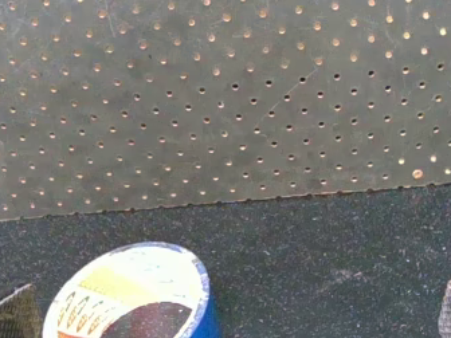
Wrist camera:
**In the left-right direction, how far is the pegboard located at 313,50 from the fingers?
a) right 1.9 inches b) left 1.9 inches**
a)

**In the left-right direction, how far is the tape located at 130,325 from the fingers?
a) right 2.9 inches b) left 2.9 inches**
b)

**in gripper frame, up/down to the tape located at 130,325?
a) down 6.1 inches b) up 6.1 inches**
a)

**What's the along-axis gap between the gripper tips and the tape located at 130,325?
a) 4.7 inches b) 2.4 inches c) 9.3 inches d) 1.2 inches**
a)

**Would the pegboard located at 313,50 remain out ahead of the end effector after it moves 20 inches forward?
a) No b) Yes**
a)

